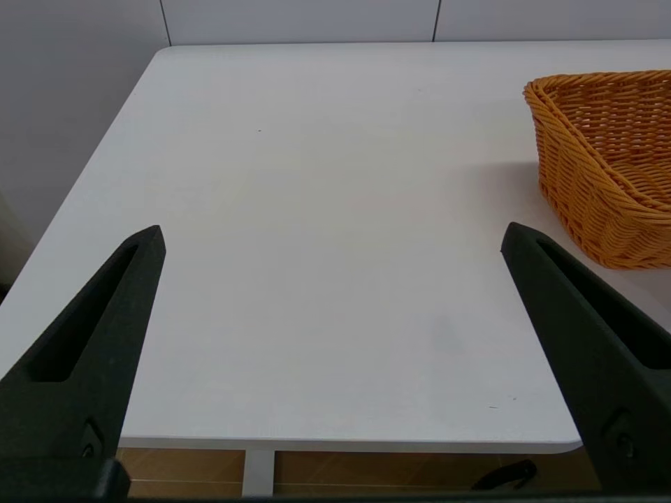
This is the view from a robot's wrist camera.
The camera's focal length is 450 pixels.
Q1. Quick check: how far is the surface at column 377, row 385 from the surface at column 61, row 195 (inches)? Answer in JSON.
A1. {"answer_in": 33.6}

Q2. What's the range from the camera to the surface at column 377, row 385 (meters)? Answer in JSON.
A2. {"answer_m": 0.294}

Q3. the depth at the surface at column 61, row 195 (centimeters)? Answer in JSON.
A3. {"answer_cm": 88.1}

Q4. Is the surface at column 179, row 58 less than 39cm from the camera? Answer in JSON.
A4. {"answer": false}

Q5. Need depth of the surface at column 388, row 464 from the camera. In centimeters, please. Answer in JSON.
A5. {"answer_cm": 85.8}

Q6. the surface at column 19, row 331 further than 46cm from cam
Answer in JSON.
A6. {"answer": false}

